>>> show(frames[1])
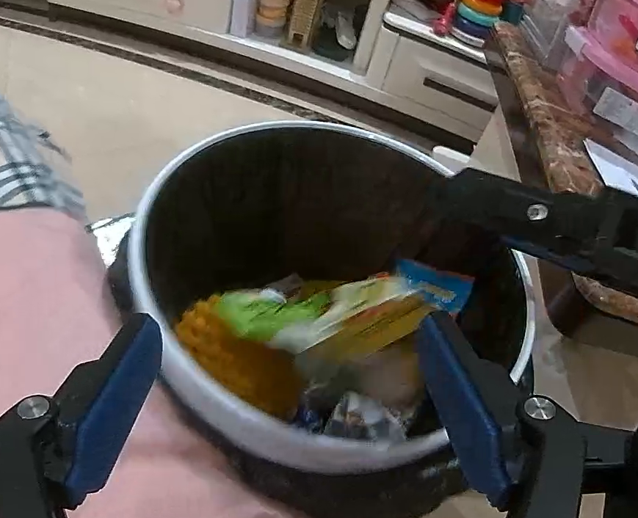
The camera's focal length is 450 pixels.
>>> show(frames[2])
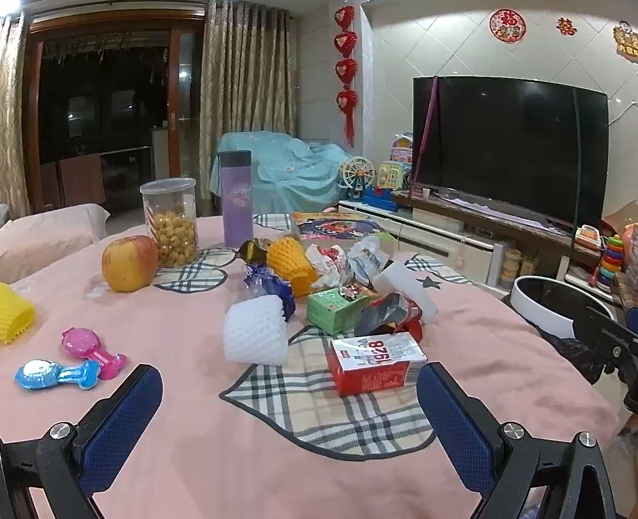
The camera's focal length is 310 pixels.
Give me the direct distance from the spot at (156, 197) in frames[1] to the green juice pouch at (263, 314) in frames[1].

74 millimetres

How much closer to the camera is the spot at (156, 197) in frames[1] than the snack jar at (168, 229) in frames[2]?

285 millimetres

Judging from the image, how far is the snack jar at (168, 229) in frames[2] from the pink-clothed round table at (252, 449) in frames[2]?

414 millimetres

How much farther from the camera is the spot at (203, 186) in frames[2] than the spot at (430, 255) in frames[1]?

2239 millimetres

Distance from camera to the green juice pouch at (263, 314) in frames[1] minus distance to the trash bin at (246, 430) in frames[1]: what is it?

58 millimetres

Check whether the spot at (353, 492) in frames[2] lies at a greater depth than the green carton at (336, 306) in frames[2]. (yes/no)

No

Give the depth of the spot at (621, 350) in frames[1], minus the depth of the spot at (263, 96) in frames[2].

-2234 millimetres

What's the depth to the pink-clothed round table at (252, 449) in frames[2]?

190 millimetres

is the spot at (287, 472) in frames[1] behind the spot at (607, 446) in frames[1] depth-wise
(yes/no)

Yes

